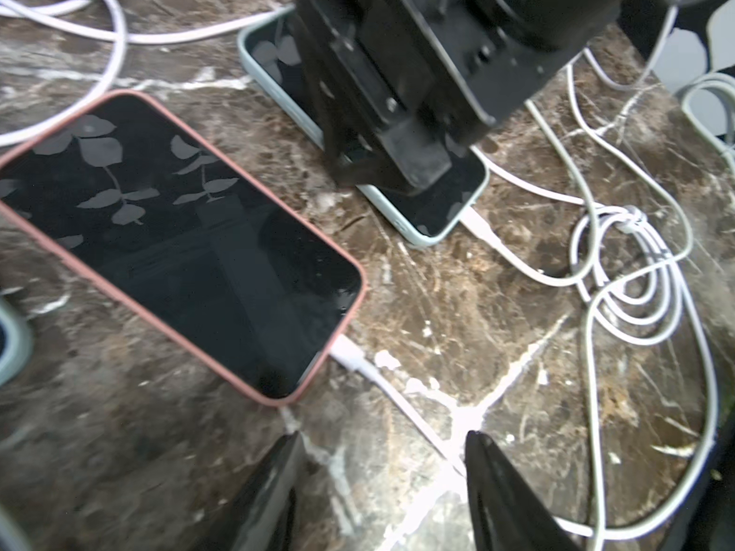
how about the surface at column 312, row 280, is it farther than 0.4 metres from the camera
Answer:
No
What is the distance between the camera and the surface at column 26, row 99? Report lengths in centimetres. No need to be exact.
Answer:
In this image, the depth of the surface at column 26, row 99 is roughly 15 centimetres.
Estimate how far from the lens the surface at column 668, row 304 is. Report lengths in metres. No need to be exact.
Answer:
Along the camera's viewing axis, the surface at column 668, row 304 is 0.23 metres out.
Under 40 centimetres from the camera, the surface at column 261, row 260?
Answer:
Yes
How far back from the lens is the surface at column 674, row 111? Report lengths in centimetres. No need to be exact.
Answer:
The camera is separated from the surface at column 674, row 111 by 33 centimetres.
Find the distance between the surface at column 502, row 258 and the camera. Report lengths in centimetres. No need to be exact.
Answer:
In this image, the depth of the surface at column 502, row 258 is roughly 20 centimetres.
